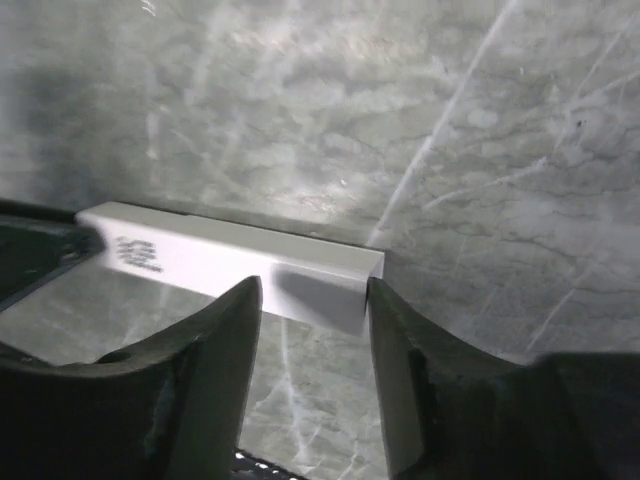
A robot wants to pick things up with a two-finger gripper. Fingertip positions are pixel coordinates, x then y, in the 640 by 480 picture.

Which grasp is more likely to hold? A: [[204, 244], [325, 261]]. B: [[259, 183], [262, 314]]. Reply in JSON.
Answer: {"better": "B", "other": "too_narrow"}

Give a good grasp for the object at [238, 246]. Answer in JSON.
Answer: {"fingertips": [[227, 199], [228, 298]]}

